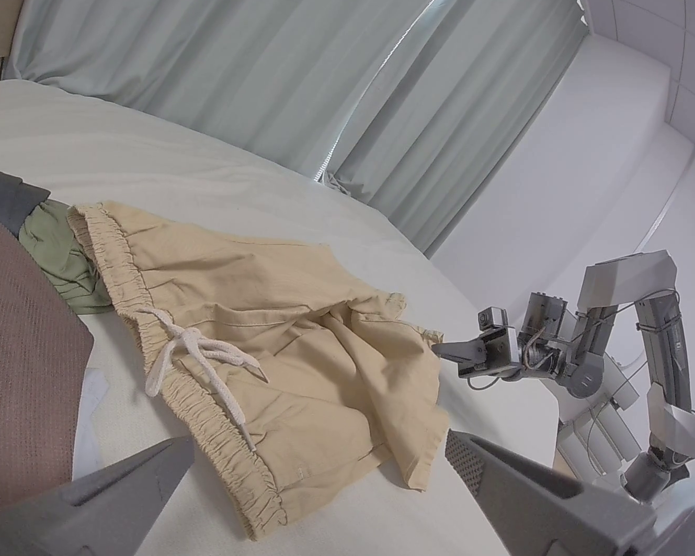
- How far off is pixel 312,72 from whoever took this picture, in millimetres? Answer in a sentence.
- Pixel 312,72 is at a depth of 1005 mm.
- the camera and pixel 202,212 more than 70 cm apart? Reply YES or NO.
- NO.
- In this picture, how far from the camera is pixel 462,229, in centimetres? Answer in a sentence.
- Relative to the camera, pixel 462,229 sits at a depth of 219.0 cm.
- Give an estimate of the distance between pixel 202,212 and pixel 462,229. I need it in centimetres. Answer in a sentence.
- The distance separating pixel 202,212 and pixel 462,229 is roughly 216.4 cm.
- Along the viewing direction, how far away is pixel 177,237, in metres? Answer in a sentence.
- Along the camera's viewing axis, pixel 177,237 is 0.203 m out.
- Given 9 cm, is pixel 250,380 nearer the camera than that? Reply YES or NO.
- NO.
